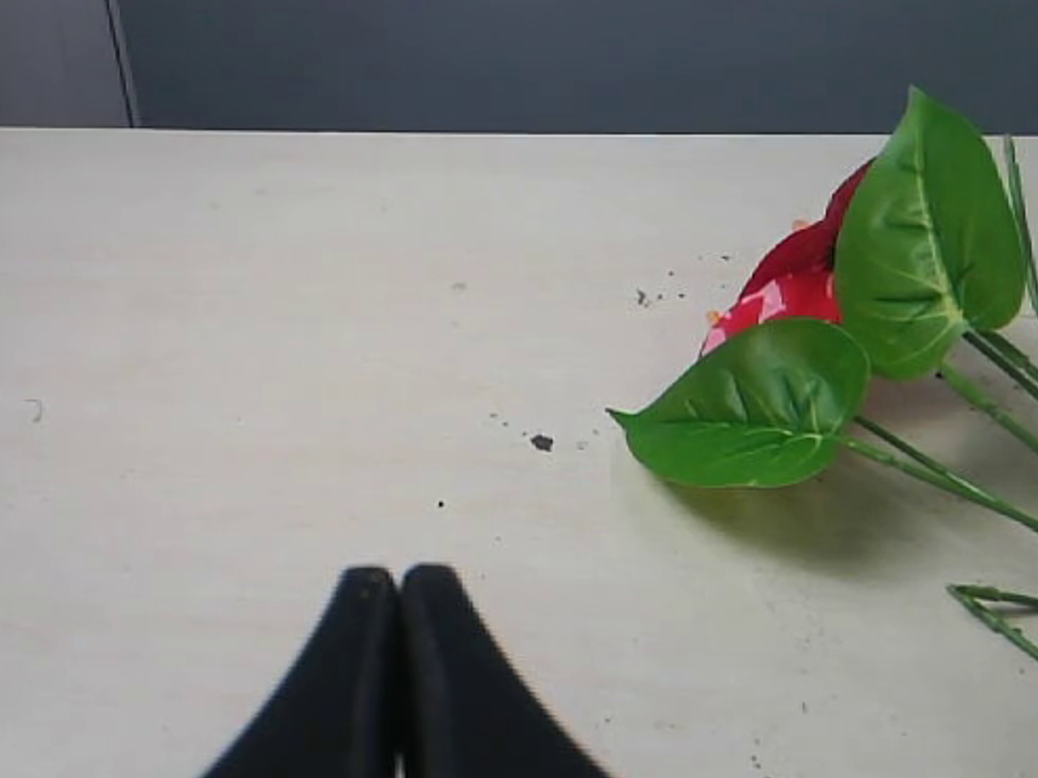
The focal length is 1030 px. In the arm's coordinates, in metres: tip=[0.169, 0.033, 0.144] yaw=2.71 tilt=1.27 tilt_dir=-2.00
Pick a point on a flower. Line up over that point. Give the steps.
Flower: at (789, 282)
Spot straight below the gripper: below the picture
Offset right in the picture: about 0.145 m
Offset up in the picture: about 0.249 m
Picture right, in the arm's axes = (cos(yaw), sin(yaw)) = (cos(2.71), sin(2.71)) = (-0.908, 0.418)
Picture up, in the arm's axes = (-sin(yaw), cos(yaw)) = (-0.418, -0.908)
Move = offset right * picture right + offset up * picture up = 0.145 * (-0.908, 0.418) + 0.249 * (-0.418, -0.908) = (-0.236, -0.165) m
New position = tip + move = (0.169, 0.033) + (-0.236, -0.165) = (-0.067, -0.132) m
Length of the move = sqrt((-0.236)^2 + (-0.165)^2) = 0.288 m
Lined up before moving (within 0.02 m)? 0.288 >= 0.02, so no
